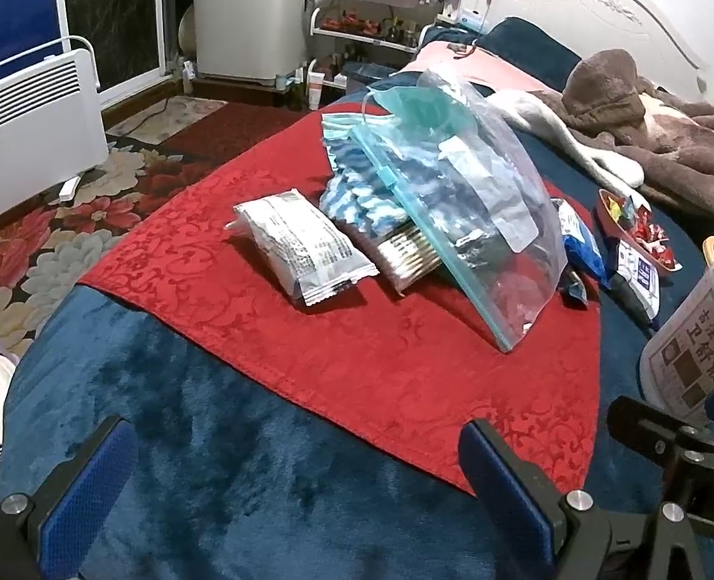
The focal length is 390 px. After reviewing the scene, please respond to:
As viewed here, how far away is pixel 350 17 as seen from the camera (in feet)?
4.664

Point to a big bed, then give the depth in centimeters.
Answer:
(278, 570), 14.2 centimeters

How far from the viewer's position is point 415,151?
0.262m

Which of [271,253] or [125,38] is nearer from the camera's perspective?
[271,253]

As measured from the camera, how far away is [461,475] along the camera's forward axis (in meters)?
0.175

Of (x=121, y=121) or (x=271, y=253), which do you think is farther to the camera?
(x=121, y=121)

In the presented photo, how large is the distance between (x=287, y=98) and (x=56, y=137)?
1064 mm

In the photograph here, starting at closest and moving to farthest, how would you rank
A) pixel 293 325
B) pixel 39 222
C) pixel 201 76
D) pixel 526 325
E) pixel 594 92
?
pixel 293 325, pixel 526 325, pixel 594 92, pixel 39 222, pixel 201 76

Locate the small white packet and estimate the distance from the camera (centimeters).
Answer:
[303, 247], 22.5 centimeters

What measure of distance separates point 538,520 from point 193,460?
163 mm

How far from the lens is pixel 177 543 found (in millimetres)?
143

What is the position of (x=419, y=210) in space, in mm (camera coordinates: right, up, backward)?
(42, 53, -252)

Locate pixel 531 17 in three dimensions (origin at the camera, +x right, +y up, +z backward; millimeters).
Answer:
(804, 1171, -1231)

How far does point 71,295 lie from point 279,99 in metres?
1.670

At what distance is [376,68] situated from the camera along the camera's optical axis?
1.434m

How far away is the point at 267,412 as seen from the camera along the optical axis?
0.184 meters

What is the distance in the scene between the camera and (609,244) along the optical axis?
0.402 meters

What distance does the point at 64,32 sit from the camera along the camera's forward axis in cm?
93.3

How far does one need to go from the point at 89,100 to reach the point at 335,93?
1092 mm
